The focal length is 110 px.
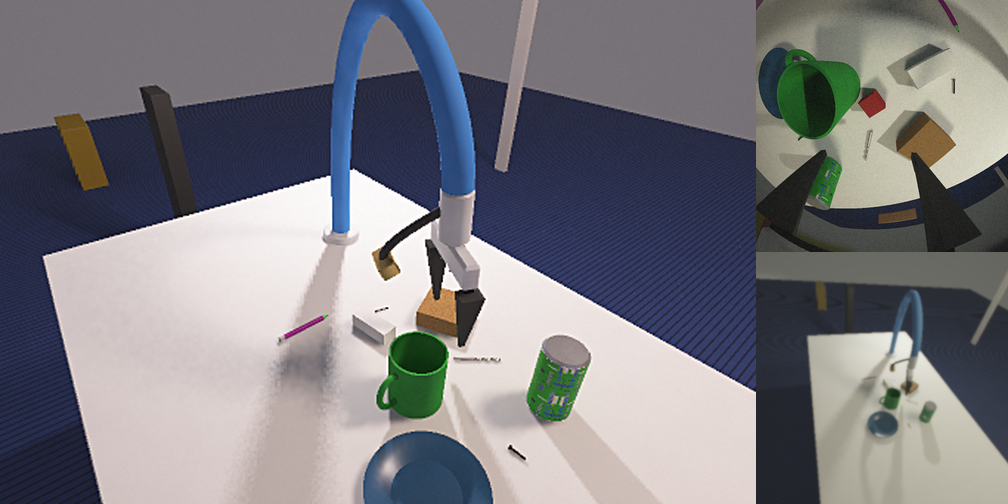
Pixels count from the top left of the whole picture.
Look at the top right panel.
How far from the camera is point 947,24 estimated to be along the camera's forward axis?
4.57 inches

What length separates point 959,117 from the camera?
20.0 centimetres

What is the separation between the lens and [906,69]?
164 mm

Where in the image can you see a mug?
[815, 94]

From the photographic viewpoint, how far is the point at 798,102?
133mm

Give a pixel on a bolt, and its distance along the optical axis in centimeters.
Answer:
(954, 85), 16.8 centimeters

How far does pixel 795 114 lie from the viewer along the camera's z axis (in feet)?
0.410

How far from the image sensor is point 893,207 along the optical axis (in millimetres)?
1841

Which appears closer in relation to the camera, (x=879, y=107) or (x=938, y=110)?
(x=879, y=107)

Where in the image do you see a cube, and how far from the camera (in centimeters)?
(872, 103), 16.4 centimeters

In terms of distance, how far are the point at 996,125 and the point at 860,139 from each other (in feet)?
1.191

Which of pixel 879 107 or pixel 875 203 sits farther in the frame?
pixel 875 203

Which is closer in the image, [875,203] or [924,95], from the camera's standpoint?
[924,95]

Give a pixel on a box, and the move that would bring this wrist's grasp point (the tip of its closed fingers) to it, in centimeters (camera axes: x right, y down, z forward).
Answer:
[925, 140], offset (9.5, -0.9, 5.4)

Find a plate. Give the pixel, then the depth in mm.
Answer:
(772, 79), 163 mm

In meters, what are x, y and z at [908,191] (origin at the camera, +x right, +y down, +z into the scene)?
(0.087, 0.218, 0.330)

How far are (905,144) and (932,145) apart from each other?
0.053 m

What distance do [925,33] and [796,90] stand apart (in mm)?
216

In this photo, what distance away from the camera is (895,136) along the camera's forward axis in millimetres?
225

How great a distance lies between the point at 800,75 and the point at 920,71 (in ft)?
0.544

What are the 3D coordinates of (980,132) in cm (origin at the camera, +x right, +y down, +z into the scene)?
(25.3, 1.6, 21.4)

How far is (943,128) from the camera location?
0.701ft

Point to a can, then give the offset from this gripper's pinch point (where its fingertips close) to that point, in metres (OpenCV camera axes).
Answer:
(825, 184), offset (-0.101, 0.087, 0.061)
